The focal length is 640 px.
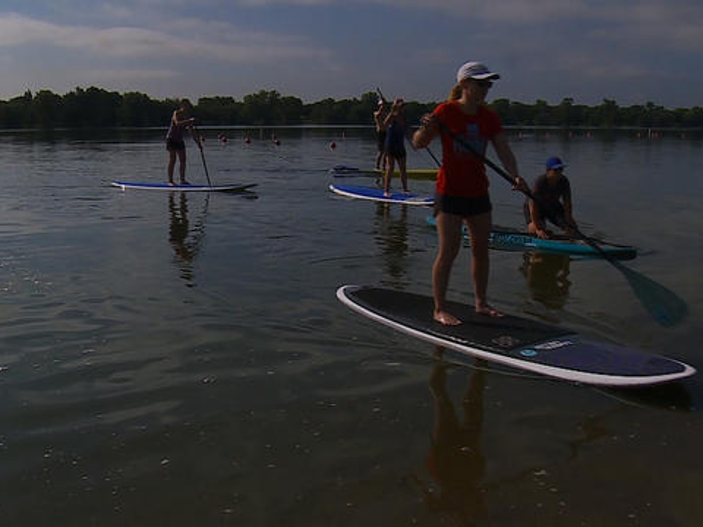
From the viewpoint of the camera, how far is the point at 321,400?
451cm

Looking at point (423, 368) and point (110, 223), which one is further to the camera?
point (110, 223)

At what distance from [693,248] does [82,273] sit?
887 cm

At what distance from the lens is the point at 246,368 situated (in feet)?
16.7

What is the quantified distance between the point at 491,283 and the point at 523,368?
299cm

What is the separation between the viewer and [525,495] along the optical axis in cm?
335

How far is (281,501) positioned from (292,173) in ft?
67.8

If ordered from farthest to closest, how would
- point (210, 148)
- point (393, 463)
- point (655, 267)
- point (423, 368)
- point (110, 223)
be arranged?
point (210, 148)
point (110, 223)
point (655, 267)
point (423, 368)
point (393, 463)

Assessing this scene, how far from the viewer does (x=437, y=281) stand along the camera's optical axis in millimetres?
5816

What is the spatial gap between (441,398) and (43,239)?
825cm

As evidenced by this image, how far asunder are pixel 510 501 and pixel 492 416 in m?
0.97

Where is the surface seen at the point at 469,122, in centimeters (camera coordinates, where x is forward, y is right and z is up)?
(556, 103, 124)

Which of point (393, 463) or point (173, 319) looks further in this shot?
point (173, 319)

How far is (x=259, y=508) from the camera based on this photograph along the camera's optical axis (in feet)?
10.7

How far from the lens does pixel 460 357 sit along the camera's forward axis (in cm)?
523

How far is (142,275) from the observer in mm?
8007

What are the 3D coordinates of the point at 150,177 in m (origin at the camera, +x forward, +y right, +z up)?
(20.91, -6.58, 2.80)

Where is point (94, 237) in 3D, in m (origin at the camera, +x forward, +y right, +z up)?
(10.47, -4.20, 0.42)

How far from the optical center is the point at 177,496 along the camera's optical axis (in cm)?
338

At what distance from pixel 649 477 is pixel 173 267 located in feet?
21.3

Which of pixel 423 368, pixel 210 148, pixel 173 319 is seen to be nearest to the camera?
pixel 423 368

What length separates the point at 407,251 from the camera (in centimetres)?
973

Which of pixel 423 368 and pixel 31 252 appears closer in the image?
pixel 423 368
